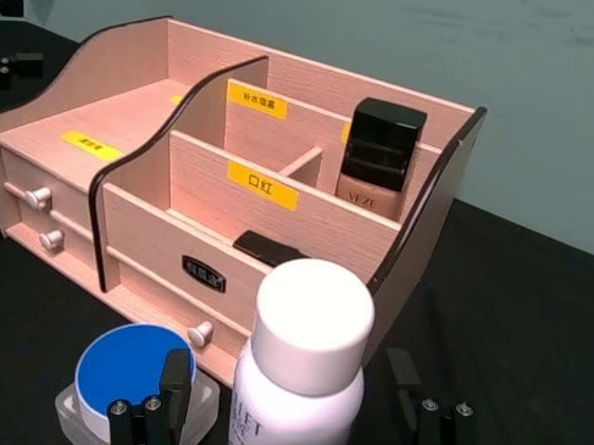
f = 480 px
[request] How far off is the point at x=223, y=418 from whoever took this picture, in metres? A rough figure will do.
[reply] 0.26m.
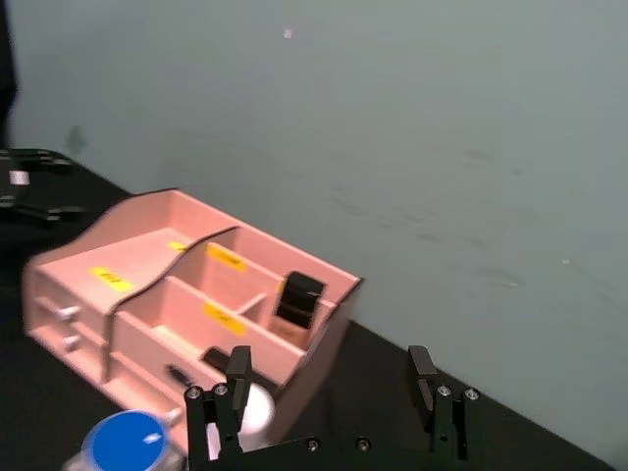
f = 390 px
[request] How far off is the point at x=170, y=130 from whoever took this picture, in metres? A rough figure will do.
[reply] 0.70m.
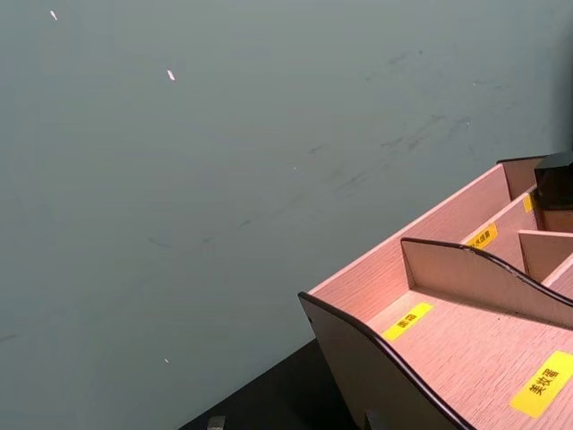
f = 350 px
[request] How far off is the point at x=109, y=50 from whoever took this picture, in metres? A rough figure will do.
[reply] 0.34m.
